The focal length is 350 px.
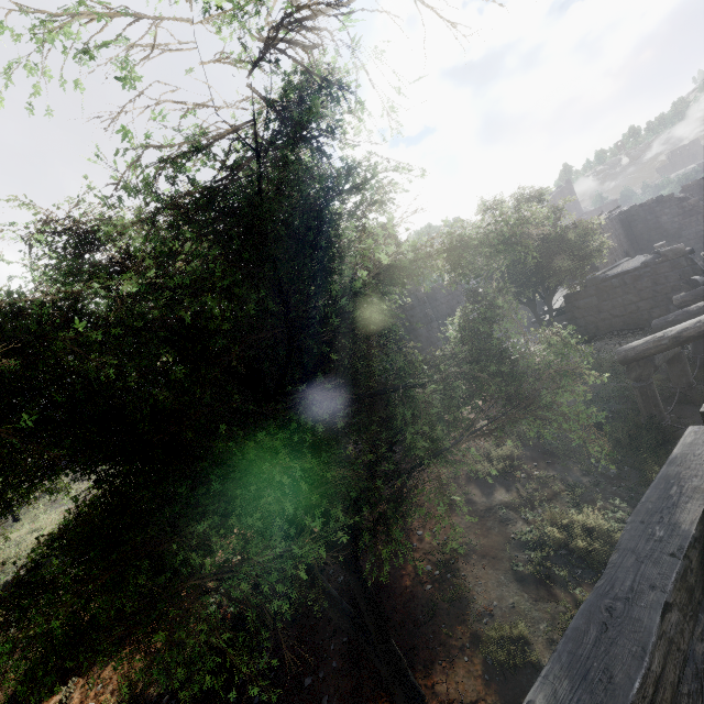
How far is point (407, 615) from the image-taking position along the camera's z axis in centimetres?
577

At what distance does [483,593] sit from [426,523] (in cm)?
188

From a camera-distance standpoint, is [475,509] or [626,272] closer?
[475,509]

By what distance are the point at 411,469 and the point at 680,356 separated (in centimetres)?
972

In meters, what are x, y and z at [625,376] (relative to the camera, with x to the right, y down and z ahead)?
(9.07, 0.82, 11.68)

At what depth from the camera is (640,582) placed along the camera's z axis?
2.22 meters

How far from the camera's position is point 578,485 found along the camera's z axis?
7398 mm

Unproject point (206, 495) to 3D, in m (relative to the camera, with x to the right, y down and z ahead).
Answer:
(-1.11, 1.10, 2.69)

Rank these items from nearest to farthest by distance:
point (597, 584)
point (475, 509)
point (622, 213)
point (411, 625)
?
point (597, 584), point (411, 625), point (475, 509), point (622, 213)

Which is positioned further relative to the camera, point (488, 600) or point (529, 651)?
point (488, 600)

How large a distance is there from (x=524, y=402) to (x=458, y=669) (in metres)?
4.43

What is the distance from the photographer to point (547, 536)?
255 inches

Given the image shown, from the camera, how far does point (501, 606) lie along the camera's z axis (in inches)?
219

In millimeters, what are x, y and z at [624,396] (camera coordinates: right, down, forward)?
(8055, 1318, 10414)

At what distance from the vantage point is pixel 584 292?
624 inches

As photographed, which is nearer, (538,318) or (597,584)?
(597,584)

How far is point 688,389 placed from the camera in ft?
30.5

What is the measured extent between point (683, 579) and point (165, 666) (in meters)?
3.19

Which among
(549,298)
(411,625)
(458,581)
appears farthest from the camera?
(549,298)

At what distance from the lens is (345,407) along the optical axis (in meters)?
3.54

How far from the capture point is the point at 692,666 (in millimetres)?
2078

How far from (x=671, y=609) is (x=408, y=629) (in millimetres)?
4643

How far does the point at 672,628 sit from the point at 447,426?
215 centimetres
